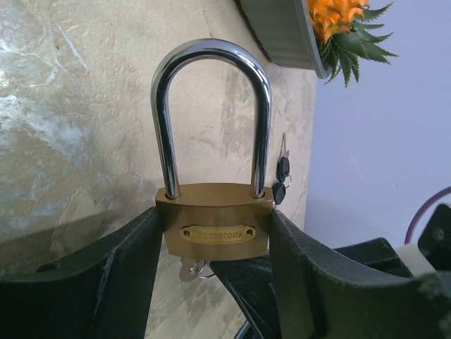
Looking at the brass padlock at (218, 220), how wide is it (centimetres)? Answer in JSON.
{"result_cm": 5}
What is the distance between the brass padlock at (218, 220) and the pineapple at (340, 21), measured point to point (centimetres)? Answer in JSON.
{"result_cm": 21}
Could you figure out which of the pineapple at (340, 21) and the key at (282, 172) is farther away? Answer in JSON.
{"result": "key"}
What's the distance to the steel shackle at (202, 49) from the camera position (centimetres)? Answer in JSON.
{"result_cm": 9}
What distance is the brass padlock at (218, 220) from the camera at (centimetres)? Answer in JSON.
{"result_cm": 13}
